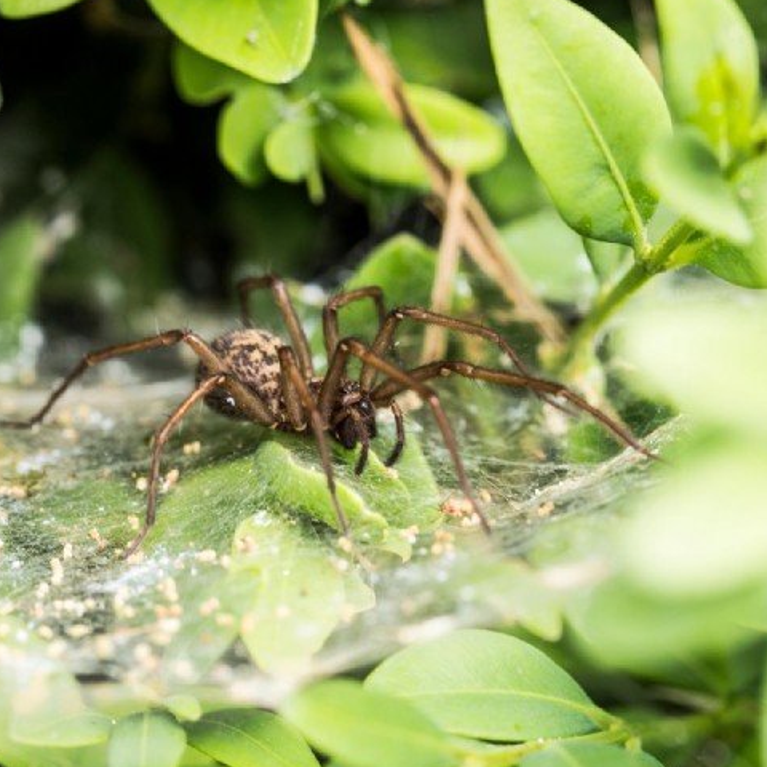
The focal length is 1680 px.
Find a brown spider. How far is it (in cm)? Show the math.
Location: (329, 397)
Edge pixels: (8, 421), (651, 454)
Size in the image = √((651 - 8)² + (454 - 421)²) = 644 px
Actual size ≈ 6.1 cm
Depth = focal length · actual size / size in the image = 1680 · 6.1 / 644 = 15.9 cm
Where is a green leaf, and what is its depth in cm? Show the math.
Location: (488, 687)
Edge pixels: (376, 667), (601, 713)
Size in the image = √((601 - 376)² + (713 - 667)²) = 230 px
Actual size ≈ 1.7 cm
Depth = focal length · actual size / size in the image = 1680 · 1.7 / 230 = 12.4 cm
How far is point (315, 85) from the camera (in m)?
0.165
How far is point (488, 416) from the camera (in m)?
0.162
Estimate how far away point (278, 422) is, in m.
0.163
